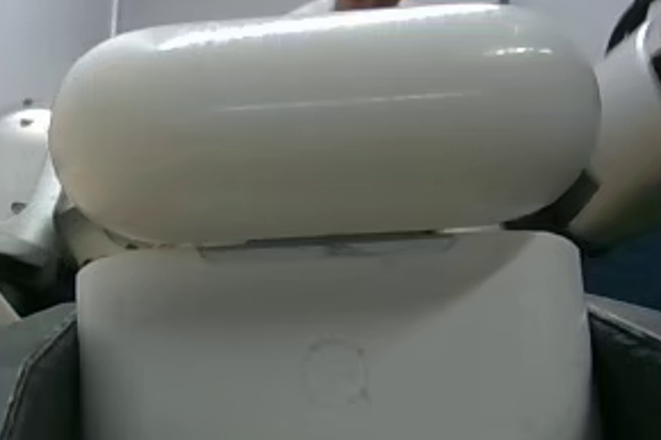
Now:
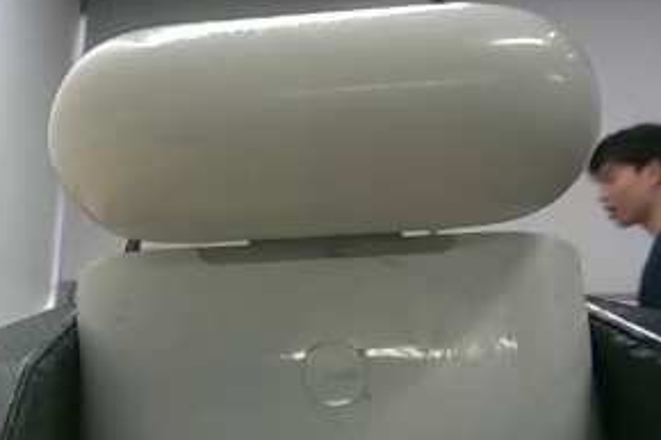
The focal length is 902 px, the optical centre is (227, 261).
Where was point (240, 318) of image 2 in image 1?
moved
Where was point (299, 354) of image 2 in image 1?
moved
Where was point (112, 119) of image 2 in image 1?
moved
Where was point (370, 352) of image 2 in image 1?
moved
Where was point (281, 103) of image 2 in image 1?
moved
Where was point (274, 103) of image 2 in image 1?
moved
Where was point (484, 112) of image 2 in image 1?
moved
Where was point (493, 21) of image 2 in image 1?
on the gripper
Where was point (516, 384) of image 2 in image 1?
moved
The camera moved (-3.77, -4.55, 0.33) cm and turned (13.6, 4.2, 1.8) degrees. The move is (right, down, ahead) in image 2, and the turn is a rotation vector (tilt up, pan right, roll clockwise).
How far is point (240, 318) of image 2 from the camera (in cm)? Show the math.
Match in image 1: it moved, so can't triangulate
Depth ≈ 9.1 cm
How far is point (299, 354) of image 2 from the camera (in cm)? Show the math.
Match in image 1: it moved, so can't triangulate
Depth ≈ 8.9 cm
